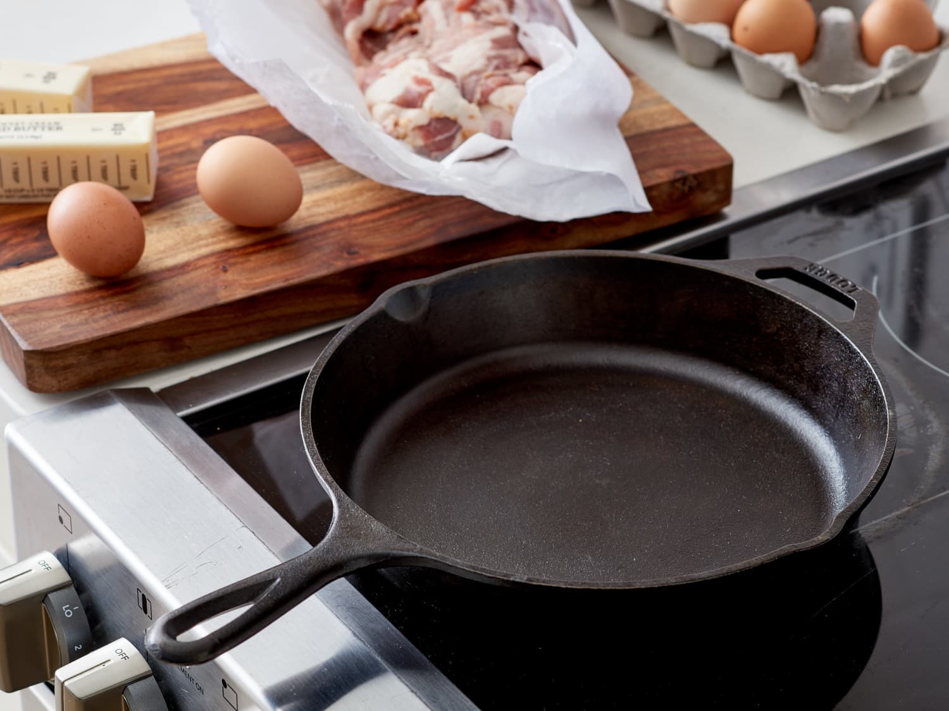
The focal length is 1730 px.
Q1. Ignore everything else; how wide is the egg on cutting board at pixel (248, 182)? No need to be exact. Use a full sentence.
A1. The width across the egg on cutting board at pixel (248, 182) works out to 0.05 metres.

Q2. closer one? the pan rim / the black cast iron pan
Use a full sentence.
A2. For the pan rim versus the black cast iron pan, closer to the camera is the pan rim.

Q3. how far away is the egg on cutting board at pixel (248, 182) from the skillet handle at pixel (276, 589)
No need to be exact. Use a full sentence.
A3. The estimated distance from the egg on cutting board at pixel (248, 182) to the skillet handle at pixel (276, 589) is 0.36 metres.

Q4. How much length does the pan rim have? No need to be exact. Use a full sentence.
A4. The estimate for the length of the pan rim is 0.25 metres.

